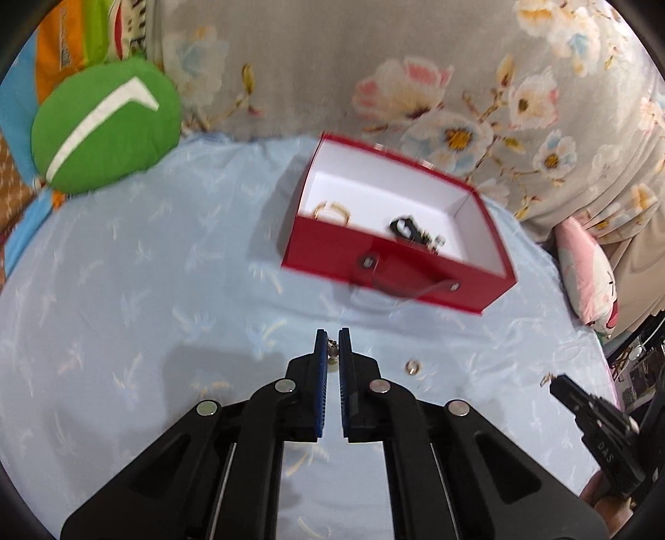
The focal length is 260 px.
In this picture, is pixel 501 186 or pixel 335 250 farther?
pixel 501 186

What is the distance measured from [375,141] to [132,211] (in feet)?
1.677

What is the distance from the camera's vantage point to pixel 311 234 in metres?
0.280

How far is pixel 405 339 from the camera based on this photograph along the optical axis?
302 millimetres

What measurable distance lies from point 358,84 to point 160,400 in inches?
22.71

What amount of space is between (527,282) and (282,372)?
0.595 metres

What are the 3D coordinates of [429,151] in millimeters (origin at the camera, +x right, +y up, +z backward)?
(232, 282, -535)

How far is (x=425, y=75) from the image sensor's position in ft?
1.201

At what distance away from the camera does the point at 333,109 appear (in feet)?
1.514

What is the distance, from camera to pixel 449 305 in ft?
1.176

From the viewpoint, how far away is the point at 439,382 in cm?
26.9

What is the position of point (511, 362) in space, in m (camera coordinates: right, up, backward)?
(0.289, -0.150, -0.318)

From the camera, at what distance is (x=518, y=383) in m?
0.292

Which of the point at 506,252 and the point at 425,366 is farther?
the point at 506,252

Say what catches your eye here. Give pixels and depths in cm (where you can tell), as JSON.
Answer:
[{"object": "gold bangle", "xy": [332, 212]}, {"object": "open red box", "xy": [324, 245], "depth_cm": 29.2}, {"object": "green cushion", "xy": [104, 125]}, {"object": "small gold earring", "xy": [332, 353]}]

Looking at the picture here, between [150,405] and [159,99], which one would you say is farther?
[159,99]

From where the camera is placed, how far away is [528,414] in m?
0.256

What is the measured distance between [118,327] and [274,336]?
18.0 centimetres
